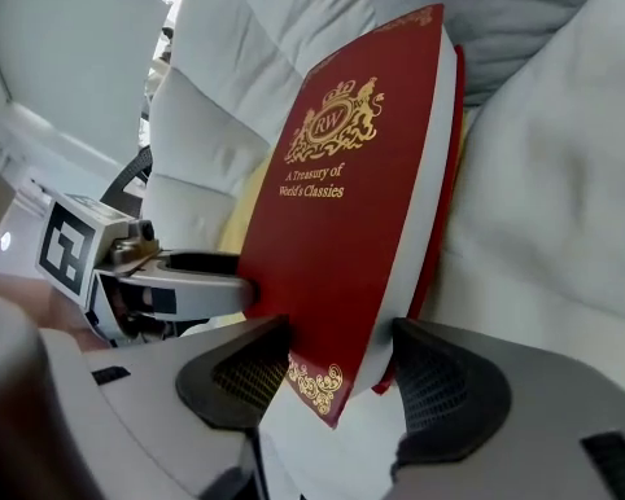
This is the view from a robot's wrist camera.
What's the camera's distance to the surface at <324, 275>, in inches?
4.2in
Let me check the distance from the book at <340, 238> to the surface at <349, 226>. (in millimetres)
11mm
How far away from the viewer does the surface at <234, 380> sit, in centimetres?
7.3cm
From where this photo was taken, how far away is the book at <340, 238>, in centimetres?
10.8cm
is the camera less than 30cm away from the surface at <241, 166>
no
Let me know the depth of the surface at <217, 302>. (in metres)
0.133m
